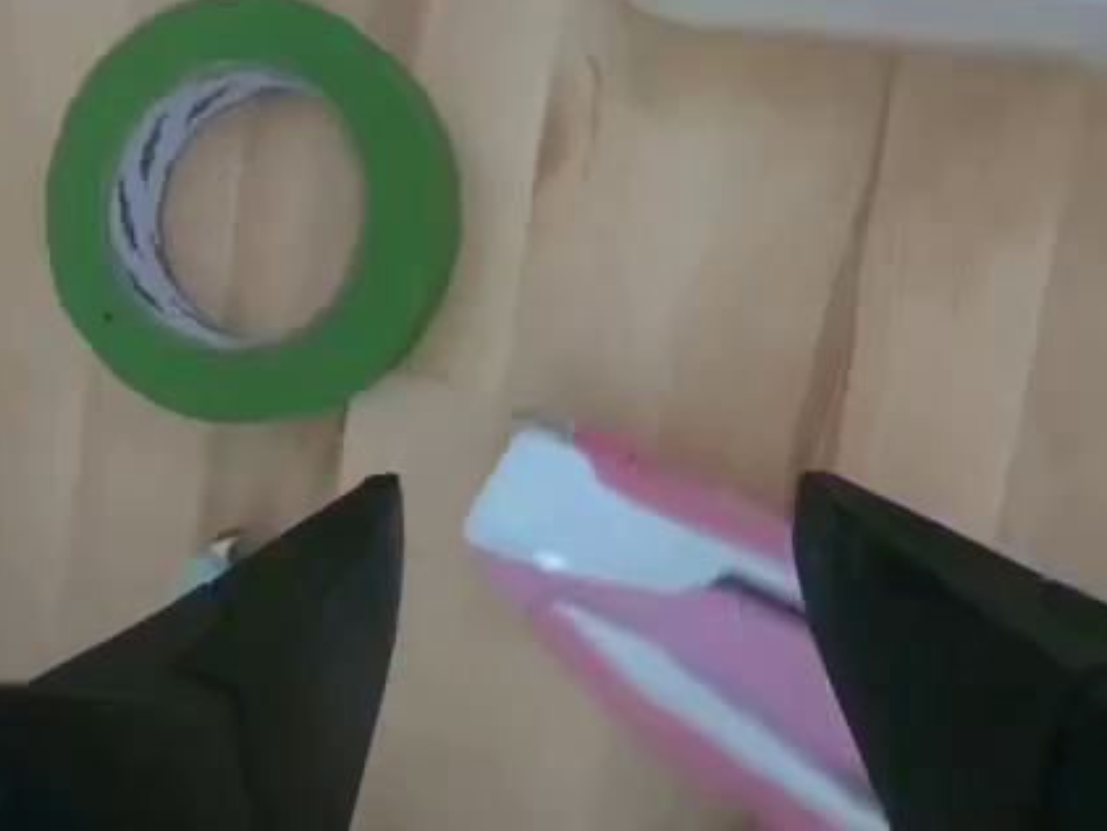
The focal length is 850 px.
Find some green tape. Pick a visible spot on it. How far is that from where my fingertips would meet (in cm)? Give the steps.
Where the fingertips would meet: pixel (608, 510), depth: about 10.9 cm
Green tape: pixel (226, 48), depth: about 23.5 cm
Ahead = object depth - fingertip depth = 23.5 - 10.9 = 12.6 cm
Right of the fingertips: about -9.3 cm
Down from the fingertips: about -10.7 cm
Straight-line distance = sqrt(ahead^2 + right^2 + down^2) = sqrt(12.6^2 + (-9.3)^2 + (-10.7)^2) = 19.0 cm
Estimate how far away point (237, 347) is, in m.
0.239
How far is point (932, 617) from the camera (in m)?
0.076
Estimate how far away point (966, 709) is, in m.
0.072
